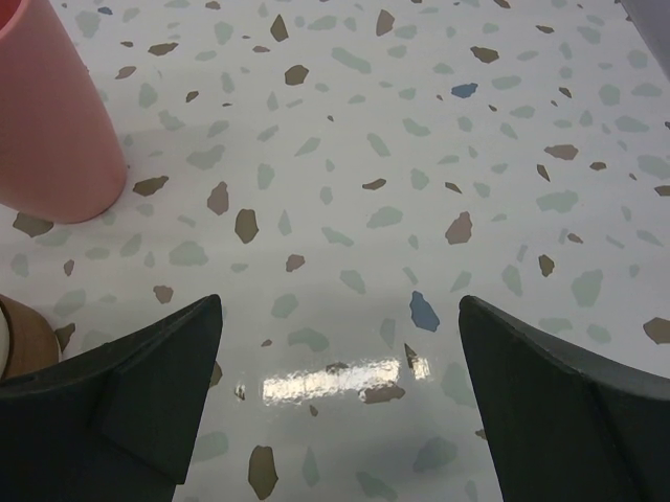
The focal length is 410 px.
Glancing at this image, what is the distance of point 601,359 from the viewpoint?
8.9 cm

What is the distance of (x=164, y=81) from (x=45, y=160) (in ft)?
0.392

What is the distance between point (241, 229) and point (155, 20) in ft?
0.581

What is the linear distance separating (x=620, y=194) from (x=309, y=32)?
225 mm

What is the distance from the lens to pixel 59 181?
178 mm

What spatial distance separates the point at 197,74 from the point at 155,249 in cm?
12.3

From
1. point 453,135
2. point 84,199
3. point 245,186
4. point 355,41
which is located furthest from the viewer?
point 355,41

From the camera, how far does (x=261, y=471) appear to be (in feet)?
0.570

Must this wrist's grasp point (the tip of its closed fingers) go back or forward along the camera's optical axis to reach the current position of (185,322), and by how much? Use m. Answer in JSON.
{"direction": "back", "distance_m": 0.033}

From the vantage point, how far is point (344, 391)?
0.618ft

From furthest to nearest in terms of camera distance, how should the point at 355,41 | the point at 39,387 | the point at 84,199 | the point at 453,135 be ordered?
1. the point at 355,41
2. the point at 453,135
3. the point at 84,199
4. the point at 39,387

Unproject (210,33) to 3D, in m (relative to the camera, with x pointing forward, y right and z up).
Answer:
(0.277, -0.090, 0.152)

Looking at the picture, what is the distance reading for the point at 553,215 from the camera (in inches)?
9.14

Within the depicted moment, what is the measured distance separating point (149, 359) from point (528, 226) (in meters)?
0.204

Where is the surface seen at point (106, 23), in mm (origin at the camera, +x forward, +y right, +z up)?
(277, -161, 159)

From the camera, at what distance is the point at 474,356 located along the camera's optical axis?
0.132m

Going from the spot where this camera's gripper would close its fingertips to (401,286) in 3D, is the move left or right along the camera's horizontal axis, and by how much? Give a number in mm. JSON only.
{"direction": "right", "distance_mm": 31}

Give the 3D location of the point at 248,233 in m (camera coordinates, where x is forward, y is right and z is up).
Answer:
(0.218, -0.050, 0.013)

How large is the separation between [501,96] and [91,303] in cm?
26.9

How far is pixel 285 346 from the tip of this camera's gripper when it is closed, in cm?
5.8

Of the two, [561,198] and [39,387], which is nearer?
[39,387]

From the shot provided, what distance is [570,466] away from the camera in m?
0.077

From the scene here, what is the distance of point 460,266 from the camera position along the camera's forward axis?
0.711 ft

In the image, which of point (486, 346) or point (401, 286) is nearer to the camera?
point (486, 346)

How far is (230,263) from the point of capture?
21.1 cm

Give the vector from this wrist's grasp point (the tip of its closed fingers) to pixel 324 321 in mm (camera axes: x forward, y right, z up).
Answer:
(52, -8, -13)

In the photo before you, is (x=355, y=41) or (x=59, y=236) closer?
(x=59, y=236)
